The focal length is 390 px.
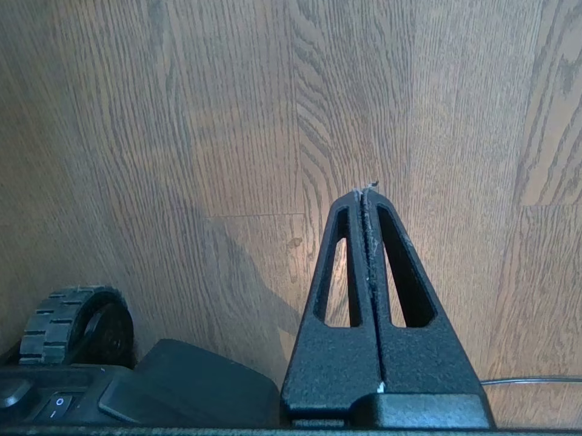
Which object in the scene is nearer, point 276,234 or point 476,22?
point 476,22

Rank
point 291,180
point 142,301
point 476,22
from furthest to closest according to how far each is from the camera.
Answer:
point 142,301 > point 291,180 > point 476,22

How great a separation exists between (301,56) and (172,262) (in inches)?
12.08

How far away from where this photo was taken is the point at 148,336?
58.4cm

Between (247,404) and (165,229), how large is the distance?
24.6 centimetres

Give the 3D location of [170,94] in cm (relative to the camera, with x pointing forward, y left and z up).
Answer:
(43.9, 13.0, 13.5)

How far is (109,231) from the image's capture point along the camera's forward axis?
0.52 metres

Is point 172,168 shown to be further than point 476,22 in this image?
Yes

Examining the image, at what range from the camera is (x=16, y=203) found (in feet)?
1.70

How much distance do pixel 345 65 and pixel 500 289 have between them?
1.125 ft

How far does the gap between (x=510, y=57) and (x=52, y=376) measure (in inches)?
22.21

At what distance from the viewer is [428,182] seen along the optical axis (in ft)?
1.43

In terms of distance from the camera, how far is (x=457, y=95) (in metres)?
0.39

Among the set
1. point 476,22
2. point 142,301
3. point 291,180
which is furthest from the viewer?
point 142,301

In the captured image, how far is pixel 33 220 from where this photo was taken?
1.725ft

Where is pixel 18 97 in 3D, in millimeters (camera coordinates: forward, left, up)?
(461, 301, 134)

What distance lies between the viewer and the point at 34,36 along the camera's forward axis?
1.414 feet

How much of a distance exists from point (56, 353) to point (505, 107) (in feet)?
1.80

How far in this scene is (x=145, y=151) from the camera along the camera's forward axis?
46.9 cm

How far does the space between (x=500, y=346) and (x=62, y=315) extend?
559 millimetres

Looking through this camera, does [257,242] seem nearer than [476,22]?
No

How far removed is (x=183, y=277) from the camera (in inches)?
21.02

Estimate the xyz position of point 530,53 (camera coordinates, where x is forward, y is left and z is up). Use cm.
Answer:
(36.7, -24.2, 16.7)
